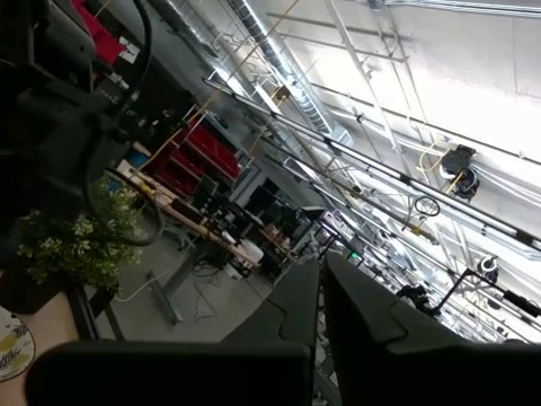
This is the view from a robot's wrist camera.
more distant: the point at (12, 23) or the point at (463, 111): The point at (463, 111).
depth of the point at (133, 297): 2.7 metres.
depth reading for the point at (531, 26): 2.2 metres.
